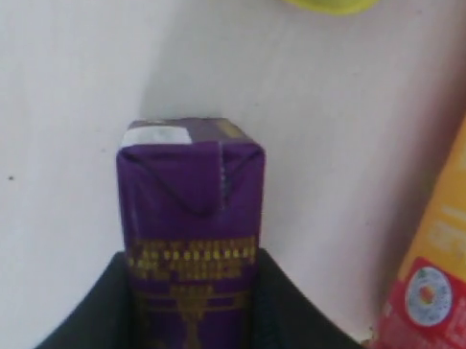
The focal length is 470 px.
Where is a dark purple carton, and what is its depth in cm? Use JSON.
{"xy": [192, 194], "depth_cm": 9.0}
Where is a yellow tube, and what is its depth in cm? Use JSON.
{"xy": [452, 285], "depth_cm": 10.5}
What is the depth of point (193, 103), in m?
0.145
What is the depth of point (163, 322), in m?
0.095
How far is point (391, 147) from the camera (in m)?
0.156
